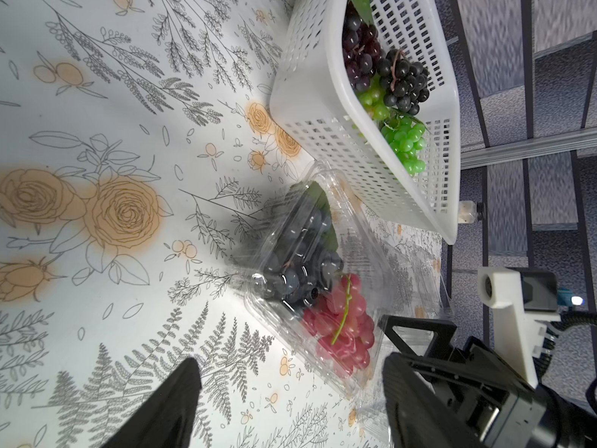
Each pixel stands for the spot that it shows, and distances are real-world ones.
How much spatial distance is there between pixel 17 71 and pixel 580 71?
2.790 feet

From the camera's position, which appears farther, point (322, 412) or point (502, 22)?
point (502, 22)

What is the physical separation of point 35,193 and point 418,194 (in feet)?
0.930

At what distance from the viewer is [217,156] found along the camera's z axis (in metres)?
0.207

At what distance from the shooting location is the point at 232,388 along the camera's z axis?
0.209 m

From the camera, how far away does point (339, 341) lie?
218mm

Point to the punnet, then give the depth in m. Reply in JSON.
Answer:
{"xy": [313, 296], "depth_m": 0.208}

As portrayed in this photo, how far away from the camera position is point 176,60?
0.184 metres

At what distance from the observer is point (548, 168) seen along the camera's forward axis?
2.304 ft

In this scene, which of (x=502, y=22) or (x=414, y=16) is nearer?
(x=414, y=16)

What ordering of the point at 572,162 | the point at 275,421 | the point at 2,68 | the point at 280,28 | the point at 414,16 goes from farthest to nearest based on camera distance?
the point at 572,162
the point at 414,16
the point at 280,28
the point at 275,421
the point at 2,68

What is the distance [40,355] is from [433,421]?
0.580 ft

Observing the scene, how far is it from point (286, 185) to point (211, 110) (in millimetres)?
101

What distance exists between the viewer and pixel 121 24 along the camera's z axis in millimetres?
157

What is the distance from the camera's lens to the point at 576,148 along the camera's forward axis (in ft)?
2.218

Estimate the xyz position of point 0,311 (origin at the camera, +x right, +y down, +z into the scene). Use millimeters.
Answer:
(-142, 39, 115)

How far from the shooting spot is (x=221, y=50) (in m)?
0.214

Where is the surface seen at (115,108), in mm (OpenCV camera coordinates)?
(-115, -68, 154)
